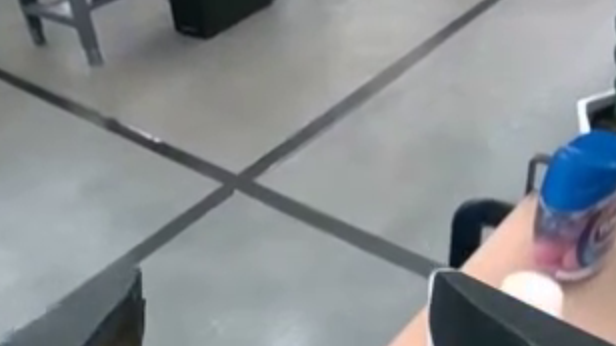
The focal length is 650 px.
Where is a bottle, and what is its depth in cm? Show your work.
Position in the image: (587, 177)
Endpoints: (565, 278), (596, 131)
Apparent size = sqrt((596 - 565)^2 + (278 - 131)^2) = 150 px
Actual size ≈ 9.6 cm
Distance from the camera = focal length * actual size / apparent size = 650 * 9.6 / 150 = 41.6 cm
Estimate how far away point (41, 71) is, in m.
3.322
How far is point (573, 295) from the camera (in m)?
0.423
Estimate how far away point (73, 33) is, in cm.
369.4
